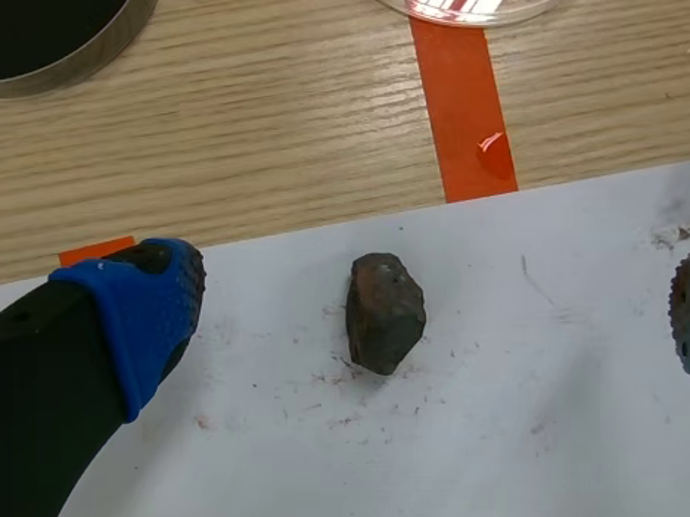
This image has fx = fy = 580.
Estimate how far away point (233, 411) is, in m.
0.145
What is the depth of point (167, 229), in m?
0.148
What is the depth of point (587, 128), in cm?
15.8
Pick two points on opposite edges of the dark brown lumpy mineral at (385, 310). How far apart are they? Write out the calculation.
True span ~ 2.9 cm
Opposite edges: (385, 254), (385, 374)
Span in the image = 374 - 254 = 120 px
